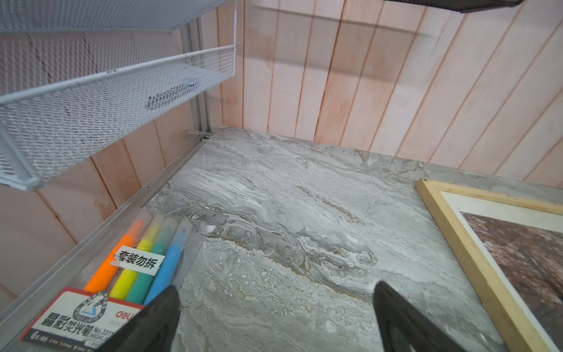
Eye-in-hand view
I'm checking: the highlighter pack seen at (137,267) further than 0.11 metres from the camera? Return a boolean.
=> true
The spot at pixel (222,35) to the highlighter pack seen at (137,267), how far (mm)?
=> ~426 millimetres
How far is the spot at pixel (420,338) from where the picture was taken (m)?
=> 0.064 metres or so.
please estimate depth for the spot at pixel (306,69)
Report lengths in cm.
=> Roughly 42.3 centimetres.
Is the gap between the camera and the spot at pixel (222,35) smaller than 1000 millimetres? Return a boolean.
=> true
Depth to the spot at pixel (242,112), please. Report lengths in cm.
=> It's about 49.7 centimetres away.
